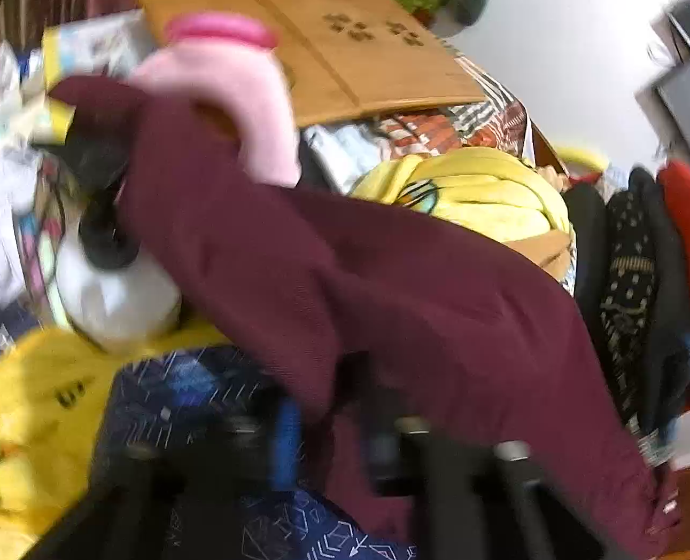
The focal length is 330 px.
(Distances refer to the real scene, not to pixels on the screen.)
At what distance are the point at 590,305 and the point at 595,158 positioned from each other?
4.202ft

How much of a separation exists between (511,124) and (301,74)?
0.695 metres

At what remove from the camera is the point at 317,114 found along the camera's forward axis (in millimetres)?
292

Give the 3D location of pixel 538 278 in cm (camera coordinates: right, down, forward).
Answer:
(12.7, -0.1, 18.9)

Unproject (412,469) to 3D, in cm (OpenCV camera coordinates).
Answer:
(1.6, 4.5, 6.8)

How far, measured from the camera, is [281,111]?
22.5 cm

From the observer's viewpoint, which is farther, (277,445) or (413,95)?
(413,95)

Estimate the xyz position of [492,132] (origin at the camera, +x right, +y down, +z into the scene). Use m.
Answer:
(0.370, -0.365, 0.699)

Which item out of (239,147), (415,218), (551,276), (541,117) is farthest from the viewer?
(541,117)

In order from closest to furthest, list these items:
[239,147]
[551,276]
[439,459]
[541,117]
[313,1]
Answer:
[439,459] → [551,276] → [239,147] → [313,1] → [541,117]

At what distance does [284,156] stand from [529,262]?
0.624 ft

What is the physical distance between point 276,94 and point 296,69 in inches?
4.59

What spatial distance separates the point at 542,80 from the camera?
1043 mm

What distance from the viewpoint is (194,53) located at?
0.187m

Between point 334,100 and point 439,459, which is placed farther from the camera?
point 334,100

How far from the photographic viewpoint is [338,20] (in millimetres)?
375

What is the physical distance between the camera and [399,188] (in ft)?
0.873

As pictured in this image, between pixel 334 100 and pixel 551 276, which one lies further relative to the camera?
pixel 334 100

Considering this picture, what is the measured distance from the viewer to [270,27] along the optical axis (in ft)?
1.001

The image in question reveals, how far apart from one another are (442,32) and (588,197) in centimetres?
135.8

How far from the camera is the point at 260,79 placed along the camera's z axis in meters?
0.209

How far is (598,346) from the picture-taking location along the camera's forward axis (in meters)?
0.282

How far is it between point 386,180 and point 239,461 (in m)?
0.258
